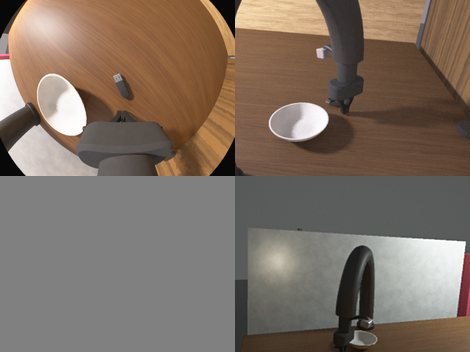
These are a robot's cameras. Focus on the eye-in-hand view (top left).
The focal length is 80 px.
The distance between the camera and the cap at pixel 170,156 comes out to 182 mm.
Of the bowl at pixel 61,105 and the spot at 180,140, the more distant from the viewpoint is the spot at 180,140.
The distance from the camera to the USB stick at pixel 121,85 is 132 mm.
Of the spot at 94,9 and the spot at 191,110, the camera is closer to the spot at 94,9.
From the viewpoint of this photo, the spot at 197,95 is 145 mm away.
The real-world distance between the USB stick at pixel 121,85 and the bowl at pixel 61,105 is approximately 141 mm.
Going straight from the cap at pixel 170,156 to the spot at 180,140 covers 85 mm.
